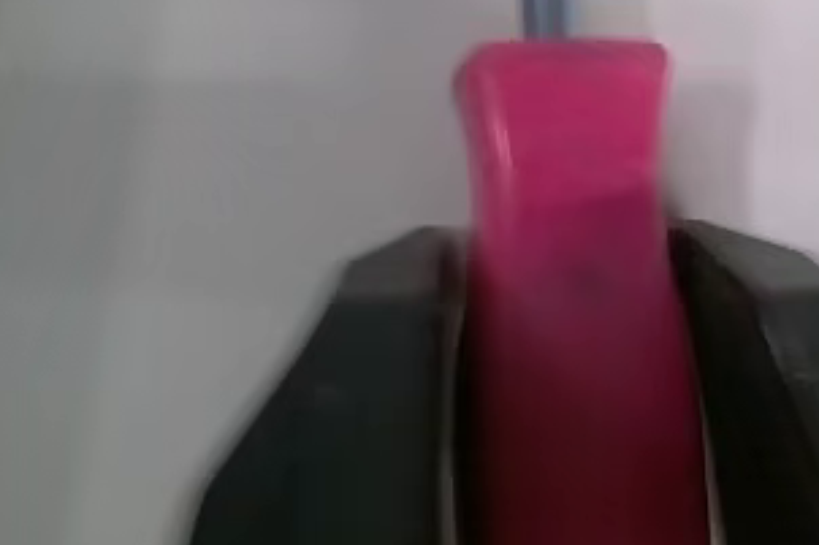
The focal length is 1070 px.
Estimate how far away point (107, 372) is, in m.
0.102
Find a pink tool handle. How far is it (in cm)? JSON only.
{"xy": [589, 486], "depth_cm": 8.3}
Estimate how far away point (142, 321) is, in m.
0.102
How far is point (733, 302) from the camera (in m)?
0.080
